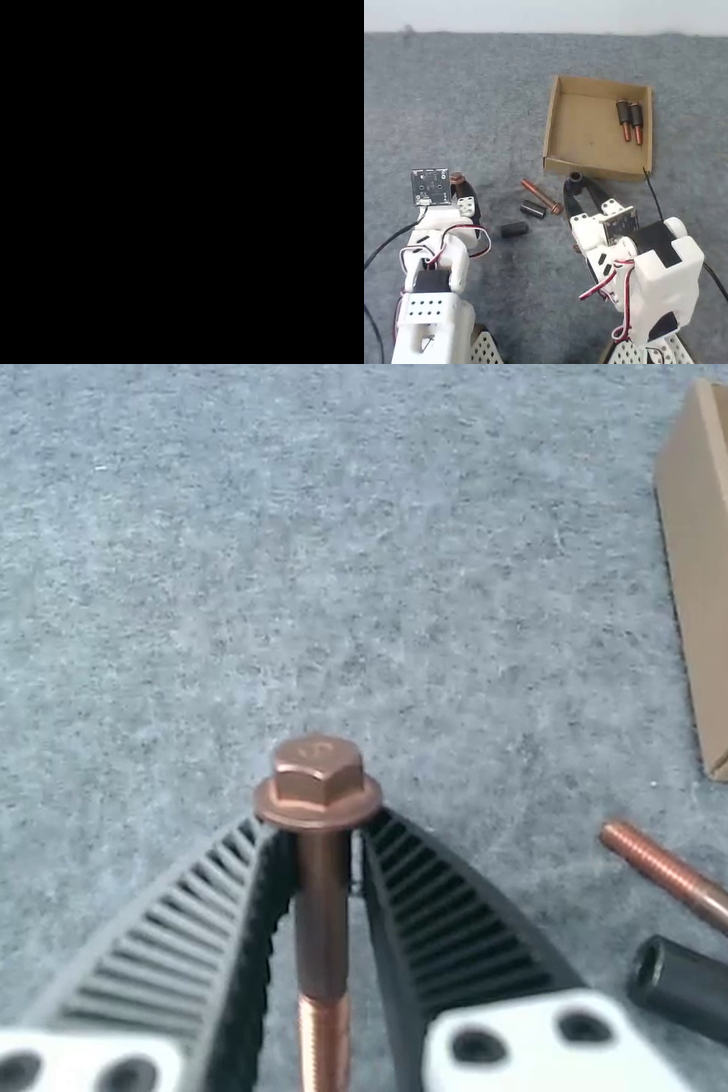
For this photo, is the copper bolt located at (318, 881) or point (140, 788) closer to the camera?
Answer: the copper bolt located at (318, 881)
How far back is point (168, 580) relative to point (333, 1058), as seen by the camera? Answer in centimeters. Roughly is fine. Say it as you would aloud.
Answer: eight centimetres
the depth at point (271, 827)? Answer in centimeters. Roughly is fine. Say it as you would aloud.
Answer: twelve centimetres
